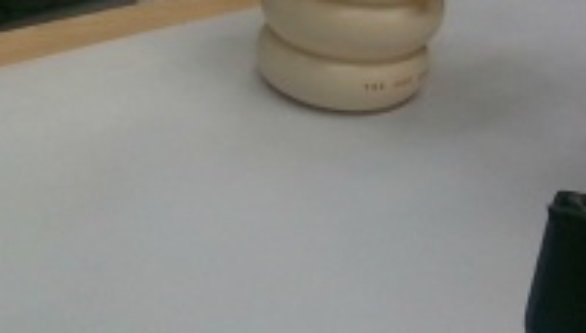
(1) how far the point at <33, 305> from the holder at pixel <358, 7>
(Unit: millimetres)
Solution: Approximately 219 millimetres
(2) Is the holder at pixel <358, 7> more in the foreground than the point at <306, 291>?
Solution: No
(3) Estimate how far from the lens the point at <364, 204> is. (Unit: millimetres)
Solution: Approximately 310 millimetres
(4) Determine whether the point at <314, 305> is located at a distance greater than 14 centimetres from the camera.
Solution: Yes
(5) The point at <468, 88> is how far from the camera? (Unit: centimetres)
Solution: Approximately 42.2 centimetres
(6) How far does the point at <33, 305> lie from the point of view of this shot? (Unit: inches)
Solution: Approximately 9.0 inches
